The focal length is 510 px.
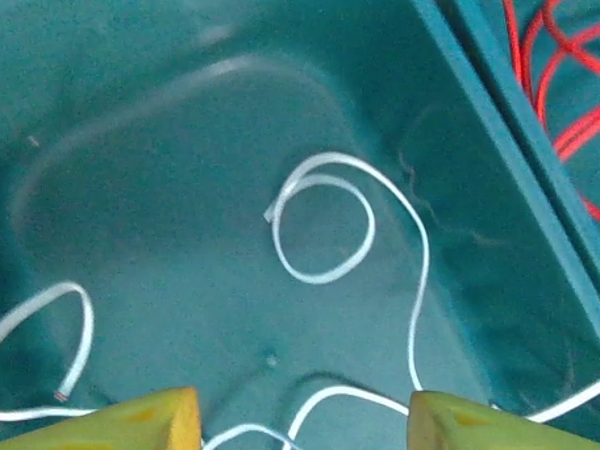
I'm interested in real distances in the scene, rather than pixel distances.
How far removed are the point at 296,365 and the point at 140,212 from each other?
0.08m

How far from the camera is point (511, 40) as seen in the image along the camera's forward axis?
0.20m

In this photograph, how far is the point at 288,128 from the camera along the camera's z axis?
0.20 m

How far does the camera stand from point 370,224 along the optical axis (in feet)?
0.62

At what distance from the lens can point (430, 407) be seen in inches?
3.19

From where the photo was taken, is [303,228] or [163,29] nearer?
[163,29]

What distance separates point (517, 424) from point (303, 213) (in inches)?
4.86

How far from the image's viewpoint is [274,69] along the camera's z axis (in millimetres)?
195

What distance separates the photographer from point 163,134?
0.19 m

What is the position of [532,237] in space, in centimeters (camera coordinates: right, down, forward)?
(6.2, 0.3, 13.7)

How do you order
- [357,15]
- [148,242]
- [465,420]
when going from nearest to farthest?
[465,420] → [357,15] → [148,242]

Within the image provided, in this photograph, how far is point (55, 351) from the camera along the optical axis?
0.17 metres

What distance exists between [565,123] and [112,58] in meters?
0.17

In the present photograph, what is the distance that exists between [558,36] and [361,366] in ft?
0.46

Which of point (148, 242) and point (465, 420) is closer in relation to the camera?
point (465, 420)

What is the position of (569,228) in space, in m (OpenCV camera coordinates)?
(0.071, 0.001, 0.135)

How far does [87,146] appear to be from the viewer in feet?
0.61

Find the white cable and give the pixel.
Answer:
[323, 217]
